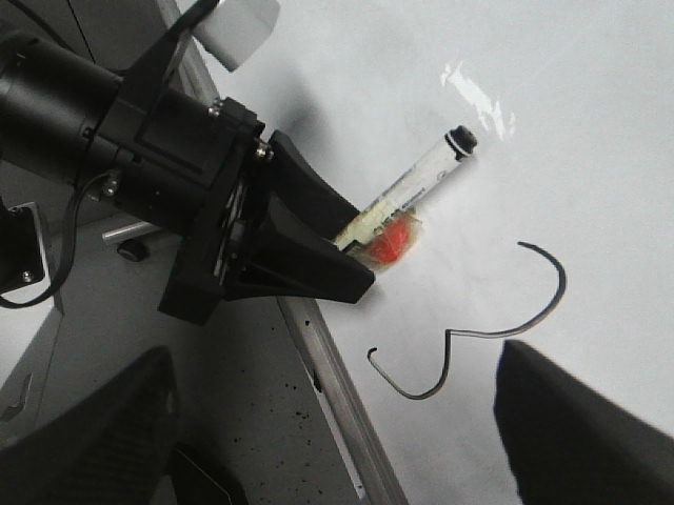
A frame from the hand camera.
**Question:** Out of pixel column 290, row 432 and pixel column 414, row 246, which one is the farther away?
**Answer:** Pixel column 290, row 432

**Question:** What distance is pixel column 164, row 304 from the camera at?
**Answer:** Roughly 20.2 centimetres

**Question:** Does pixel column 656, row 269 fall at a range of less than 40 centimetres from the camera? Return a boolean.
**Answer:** True

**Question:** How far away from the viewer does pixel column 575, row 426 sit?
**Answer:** Roughly 7.9 centimetres

